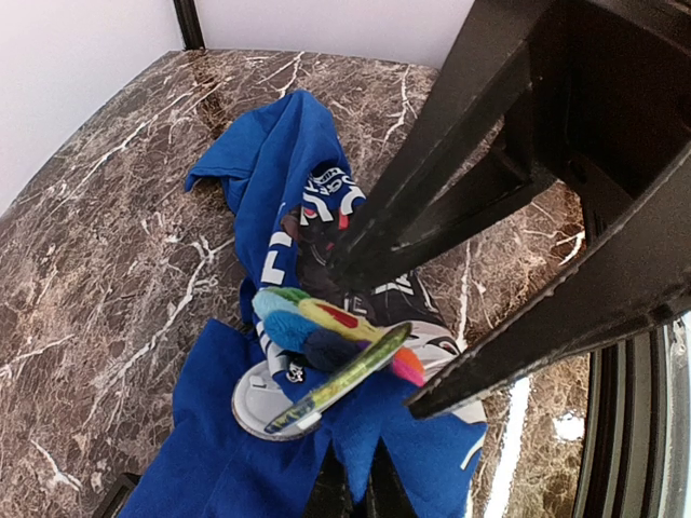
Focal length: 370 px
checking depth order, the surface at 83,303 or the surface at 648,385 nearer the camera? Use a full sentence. Comparing the surface at 83,303 with the surface at 648,385, the nearer to the camera is the surface at 648,385.
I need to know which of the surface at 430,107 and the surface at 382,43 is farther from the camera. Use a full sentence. Of the surface at 430,107 and the surface at 382,43, the more remote from the camera is the surface at 382,43.
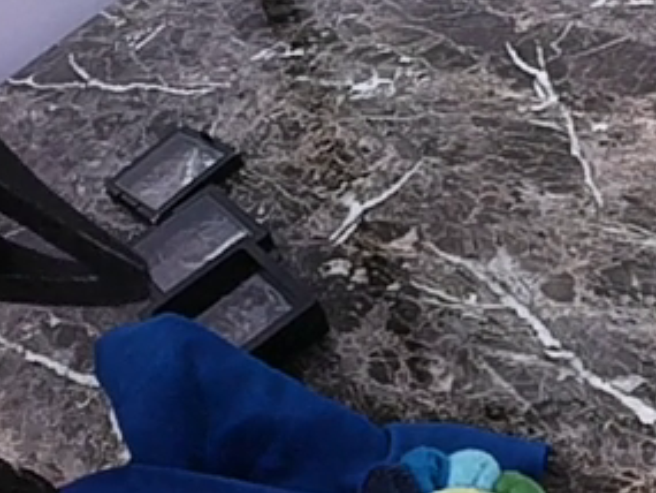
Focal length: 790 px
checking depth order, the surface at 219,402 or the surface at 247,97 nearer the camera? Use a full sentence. Comparing the surface at 219,402 with the surface at 247,97, the nearer to the camera is the surface at 219,402.
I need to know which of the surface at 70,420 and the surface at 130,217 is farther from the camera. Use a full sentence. Of the surface at 70,420 and the surface at 130,217, the more remote from the camera is the surface at 130,217.
